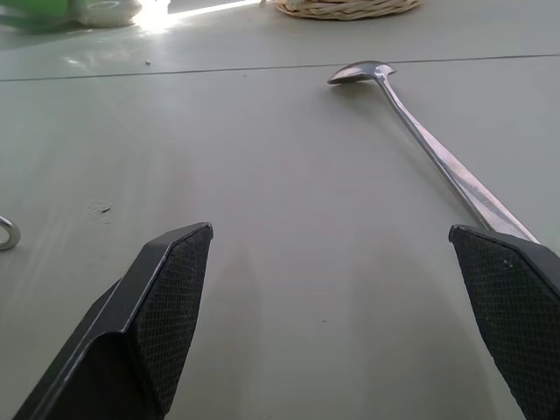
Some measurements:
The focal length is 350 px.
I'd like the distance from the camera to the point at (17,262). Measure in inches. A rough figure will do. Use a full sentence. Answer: The point at (17,262) lies at roughly 5 in from the camera.
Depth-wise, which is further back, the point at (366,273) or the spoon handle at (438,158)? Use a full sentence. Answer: In this photo, of the point at (366,273) and the spoon handle at (438,158), the more distant one is the spoon handle at (438,158).
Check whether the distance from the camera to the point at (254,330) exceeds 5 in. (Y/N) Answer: N
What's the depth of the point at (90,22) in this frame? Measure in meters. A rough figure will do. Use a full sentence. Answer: The point at (90,22) is at a depth of 0.40 m.
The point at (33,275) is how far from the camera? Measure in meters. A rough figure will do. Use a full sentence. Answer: From the lens, the point at (33,275) is about 0.13 m away.
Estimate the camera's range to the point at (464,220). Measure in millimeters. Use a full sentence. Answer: The depth of the point at (464,220) is 130 mm.
